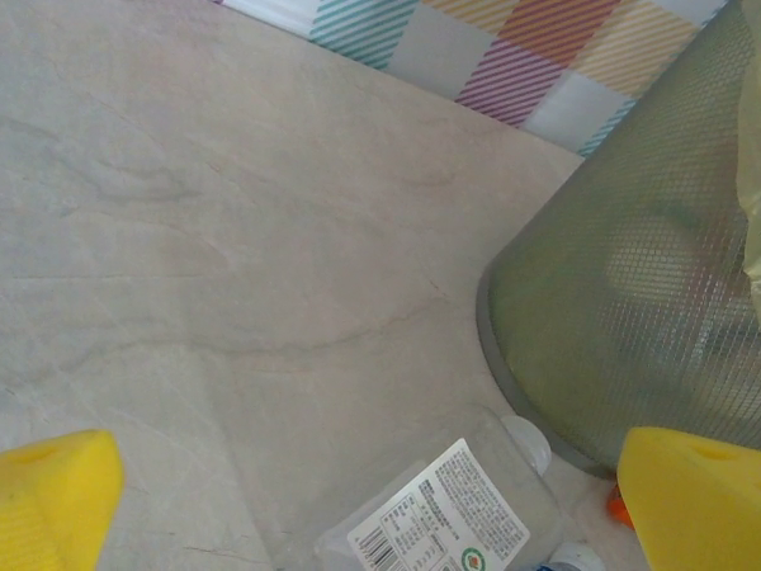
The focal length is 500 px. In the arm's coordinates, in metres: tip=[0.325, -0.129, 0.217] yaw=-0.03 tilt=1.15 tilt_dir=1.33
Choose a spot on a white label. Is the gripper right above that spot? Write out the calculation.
White label: pixel (450, 520)
Spot straight below the gripper: below the image
Gap right in the image: about 0.109 m
Gap up in the image: about 0.020 m
Image right, in the arm's axes = (cos(yaw), sin(yaw)) = (cos(-0.03), sin(-0.03)) = (1.000, -0.030)
Image up, in the arm's axes = (-sin(yaw), cos(yaw)) = (0.030, 1.000)
Move = gap right * image right + gap up * image up = 0.109 * (1.000, -0.030) + 0.020 * (0.030, 1.000) = (0.110, 0.017) m
New position = tip + move = (0.325, -0.129) + (0.110, 0.017) = (0.435, -0.112) m
Distance to move = sqrt(0.110^2 + 0.017^2) = 0.111 m
Lined up (within 0.02 m)? 0.111 >= 0.02, so no
